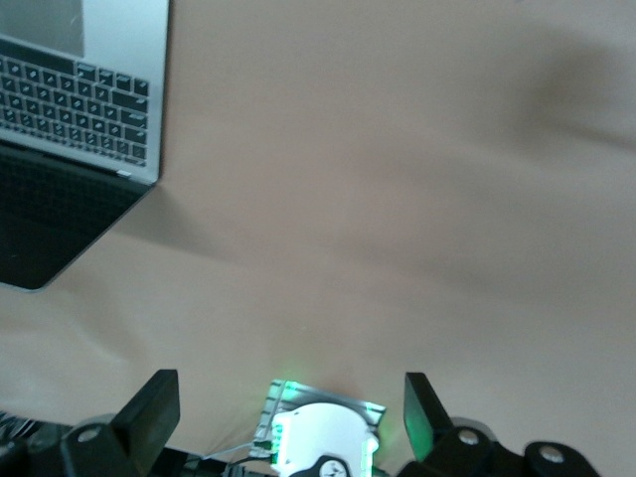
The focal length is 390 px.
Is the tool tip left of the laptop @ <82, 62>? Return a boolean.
false
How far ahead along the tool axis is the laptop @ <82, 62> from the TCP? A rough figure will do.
The laptop @ <82, 62> is 27 centimeters ahead.
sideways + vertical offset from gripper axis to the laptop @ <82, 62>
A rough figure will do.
Move the gripper 24 centimeters left and 22 centimeters up.
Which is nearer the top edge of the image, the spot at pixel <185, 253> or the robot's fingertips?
The spot at pixel <185, 253> is closer to the top edge than the robot's fingertips.
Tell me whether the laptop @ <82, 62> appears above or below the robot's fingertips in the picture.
The laptop @ <82, 62> appears above the robot's fingertips in the picture.
